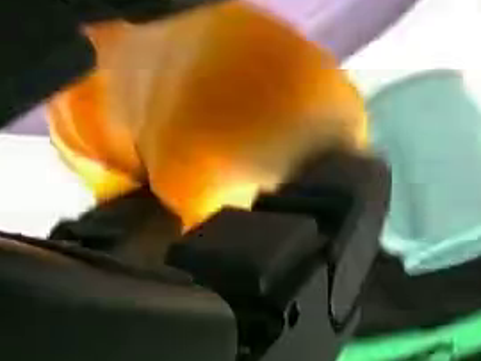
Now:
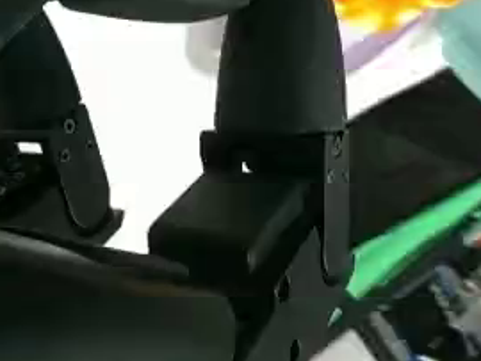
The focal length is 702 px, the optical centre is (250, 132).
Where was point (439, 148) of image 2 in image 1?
[373, 279]
